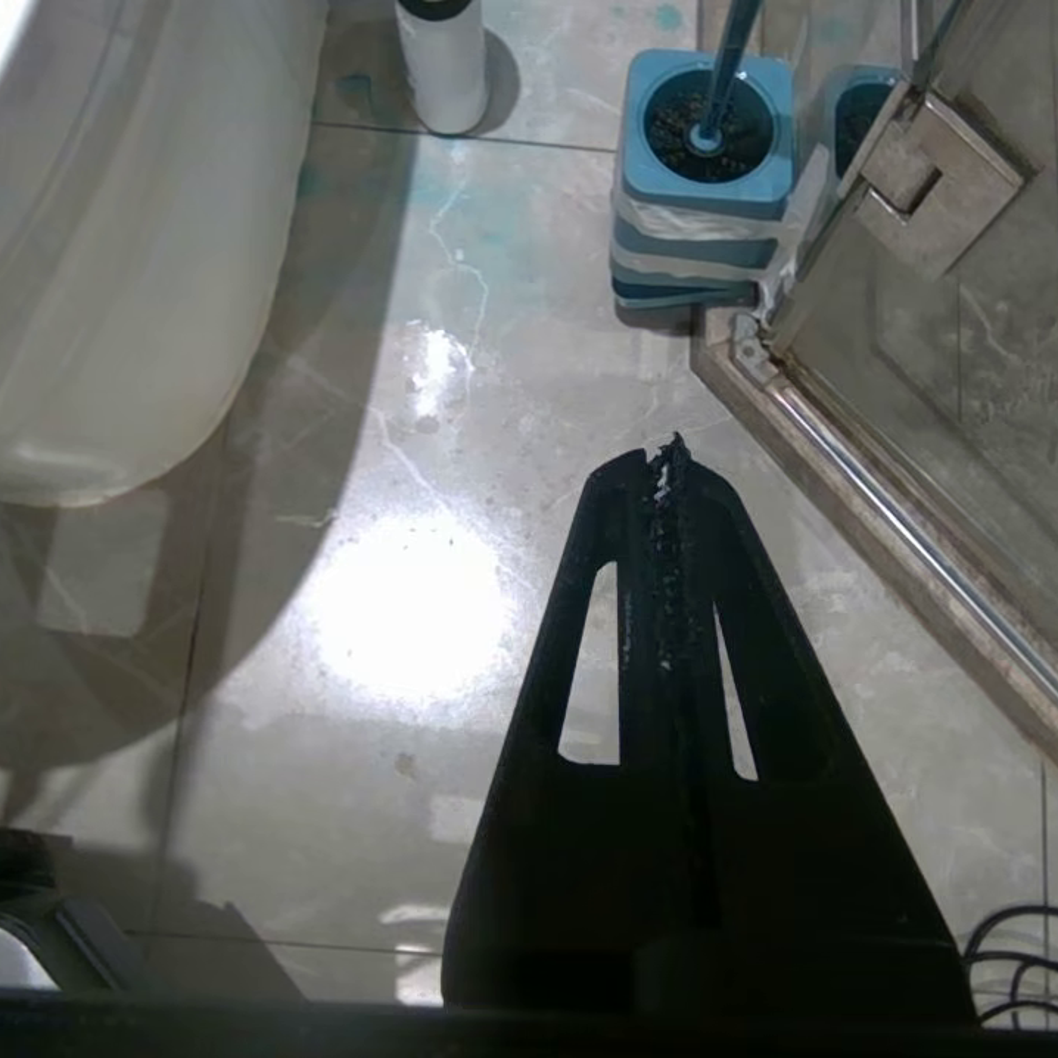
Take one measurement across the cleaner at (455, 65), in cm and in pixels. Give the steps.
Real size ≈ 5.7 cm
Opposite edges: (407, 69), (486, 63)
Apparent size = sqrt((486 - 407)^2 + (69 - 63)^2) = 79 px
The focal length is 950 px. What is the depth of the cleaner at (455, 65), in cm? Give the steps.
Distance = focal length * real size / apparent size = 950 * 5.7 / 79 = 68.5 cm
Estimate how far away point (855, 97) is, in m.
0.456
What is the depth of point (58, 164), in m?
0.286
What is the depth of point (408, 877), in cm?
59.5
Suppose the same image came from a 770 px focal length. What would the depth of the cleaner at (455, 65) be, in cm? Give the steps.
Distance = focal length * real size / apparent size = 770 * 5.7 / 79 = 55.6 cm
